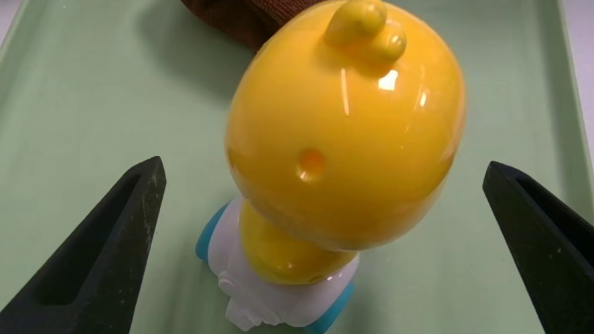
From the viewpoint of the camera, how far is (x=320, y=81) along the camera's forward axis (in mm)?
74

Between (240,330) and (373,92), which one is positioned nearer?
(373,92)

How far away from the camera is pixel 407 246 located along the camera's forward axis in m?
0.182

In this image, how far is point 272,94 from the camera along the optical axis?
7.7 centimetres

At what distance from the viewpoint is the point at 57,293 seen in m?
0.075

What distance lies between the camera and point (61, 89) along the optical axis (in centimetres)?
19.7

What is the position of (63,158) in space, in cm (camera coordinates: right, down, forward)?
(-10.0, -0.4, 18.4)

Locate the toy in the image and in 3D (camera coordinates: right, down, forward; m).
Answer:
[345,135], at (0.008, -0.005, 0.074)

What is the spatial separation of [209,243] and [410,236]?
3.40 inches

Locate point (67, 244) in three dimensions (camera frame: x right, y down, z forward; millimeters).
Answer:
(-45, 15, 84)

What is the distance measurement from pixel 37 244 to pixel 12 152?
0.044 m

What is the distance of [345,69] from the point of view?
74mm

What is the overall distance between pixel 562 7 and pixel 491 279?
0.160 m

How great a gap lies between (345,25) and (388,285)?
5.12 inches

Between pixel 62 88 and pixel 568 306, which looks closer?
pixel 568 306

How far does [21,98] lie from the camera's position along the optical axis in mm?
192

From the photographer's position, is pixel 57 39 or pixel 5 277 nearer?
pixel 5 277

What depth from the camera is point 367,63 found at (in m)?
0.073
